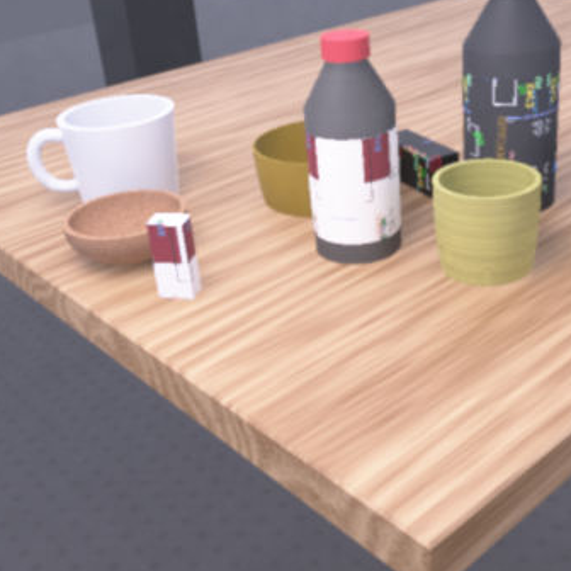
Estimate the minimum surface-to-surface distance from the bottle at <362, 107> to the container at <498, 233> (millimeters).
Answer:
28 mm
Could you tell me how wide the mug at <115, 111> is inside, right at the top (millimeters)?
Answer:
78 mm
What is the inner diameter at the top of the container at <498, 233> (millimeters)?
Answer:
58 mm
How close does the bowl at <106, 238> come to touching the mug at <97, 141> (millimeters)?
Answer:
20 mm
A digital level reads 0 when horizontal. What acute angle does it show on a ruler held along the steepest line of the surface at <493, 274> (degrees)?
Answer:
82°
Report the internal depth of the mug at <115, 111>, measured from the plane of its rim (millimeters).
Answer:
70 mm
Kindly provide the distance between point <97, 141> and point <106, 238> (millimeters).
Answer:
105 mm
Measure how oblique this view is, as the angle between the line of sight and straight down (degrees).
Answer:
62°
